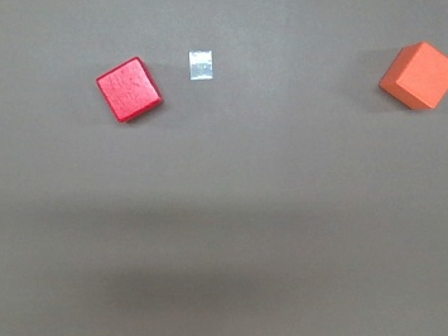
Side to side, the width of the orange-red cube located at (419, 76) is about 64 mm.
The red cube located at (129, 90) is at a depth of 486 mm.
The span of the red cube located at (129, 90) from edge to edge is 50 mm.
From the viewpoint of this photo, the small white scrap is 531 mm away.
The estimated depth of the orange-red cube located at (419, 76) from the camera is 486 mm.
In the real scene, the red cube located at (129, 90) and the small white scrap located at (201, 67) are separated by 91 mm, point to point.
